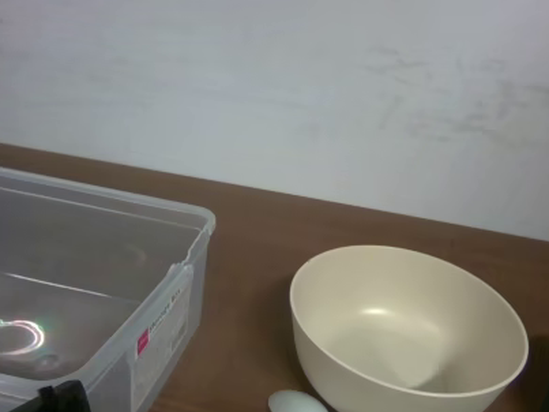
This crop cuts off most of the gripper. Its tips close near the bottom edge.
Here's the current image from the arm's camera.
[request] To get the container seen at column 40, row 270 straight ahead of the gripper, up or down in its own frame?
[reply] down
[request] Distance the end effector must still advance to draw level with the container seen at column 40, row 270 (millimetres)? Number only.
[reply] 263
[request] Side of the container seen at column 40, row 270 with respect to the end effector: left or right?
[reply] left
